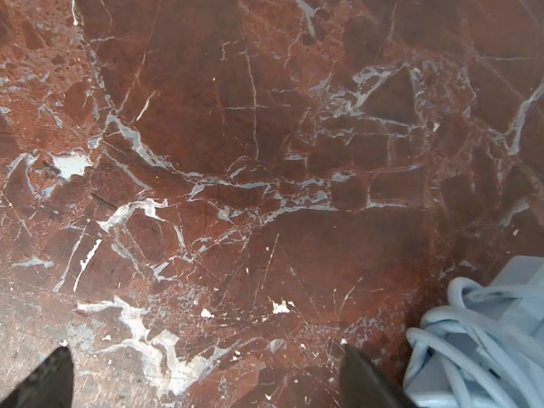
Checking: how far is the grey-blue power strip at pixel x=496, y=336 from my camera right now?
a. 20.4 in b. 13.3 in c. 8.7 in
c
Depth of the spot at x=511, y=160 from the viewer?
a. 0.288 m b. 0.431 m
a
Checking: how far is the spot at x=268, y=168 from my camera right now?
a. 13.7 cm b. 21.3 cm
b
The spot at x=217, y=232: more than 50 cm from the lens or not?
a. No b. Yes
a
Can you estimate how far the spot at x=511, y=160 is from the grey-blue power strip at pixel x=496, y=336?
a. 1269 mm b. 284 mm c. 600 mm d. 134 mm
d
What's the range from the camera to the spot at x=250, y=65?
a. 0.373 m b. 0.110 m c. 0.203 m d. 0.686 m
c
